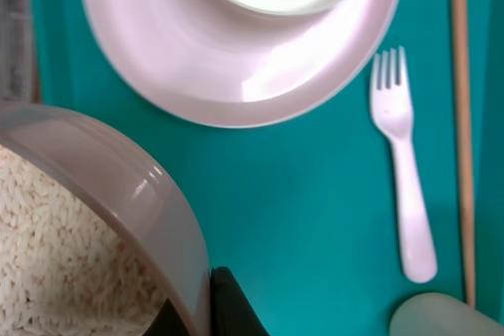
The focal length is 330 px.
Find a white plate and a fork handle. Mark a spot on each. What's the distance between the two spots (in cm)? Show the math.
White plate: pixel (234, 67), depth: about 21.2 cm
Fork handle: pixel (415, 247), depth: about 22.1 cm
Difference across the image: about 17.3 cm
Depth difference = 22.1 - 21.2 = 0.9 cm
Total distance = sqrt(difference across the image^2 + depth difference^2) = sqrt(17.3^2 + 0.9^2) = 17.3 cm
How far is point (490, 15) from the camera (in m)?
0.203
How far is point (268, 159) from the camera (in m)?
0.225
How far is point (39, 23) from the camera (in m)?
0.209
